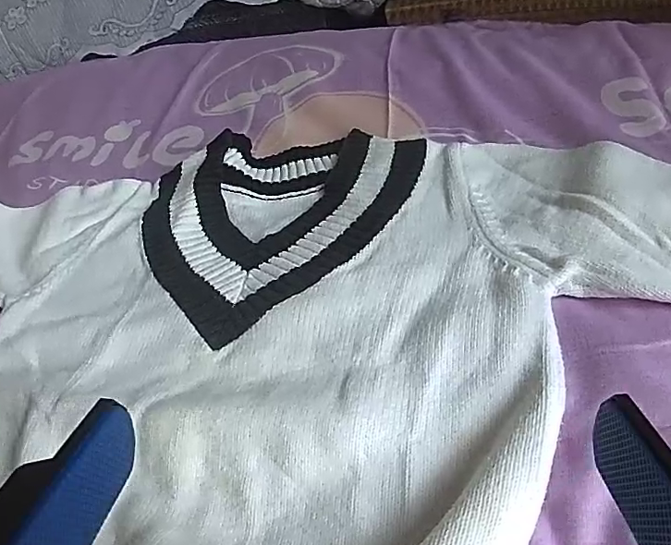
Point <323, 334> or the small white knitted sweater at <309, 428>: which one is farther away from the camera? point <323, 334>
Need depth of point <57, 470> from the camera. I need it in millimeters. Depth: 89 mm.
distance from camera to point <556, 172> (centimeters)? Somewhere near 36.4 cm.
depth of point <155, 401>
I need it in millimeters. 265 mm.
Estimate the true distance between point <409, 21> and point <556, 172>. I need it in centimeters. It's about 40.6 cm.
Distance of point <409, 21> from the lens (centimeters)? 67.6 cm.
